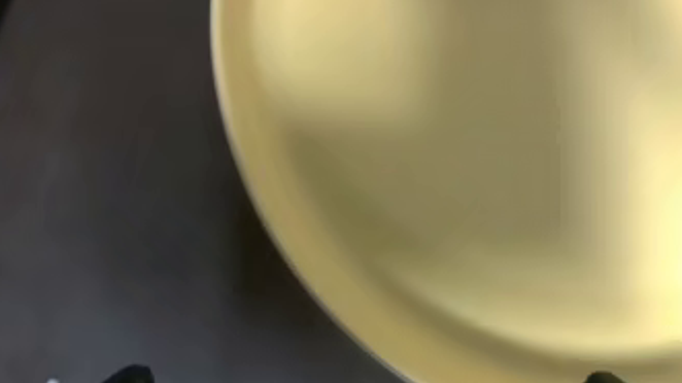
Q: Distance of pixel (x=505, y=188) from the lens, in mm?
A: 160 millimetres
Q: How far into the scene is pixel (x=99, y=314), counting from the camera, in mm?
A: 150 millimetres
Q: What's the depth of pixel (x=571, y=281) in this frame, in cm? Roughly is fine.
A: 16 centimetres
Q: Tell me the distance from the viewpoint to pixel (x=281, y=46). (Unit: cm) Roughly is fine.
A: 15 centimetres
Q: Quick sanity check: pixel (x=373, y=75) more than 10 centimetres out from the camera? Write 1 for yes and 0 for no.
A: 1
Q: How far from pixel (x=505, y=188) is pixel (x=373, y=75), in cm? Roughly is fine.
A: 4 centimetres
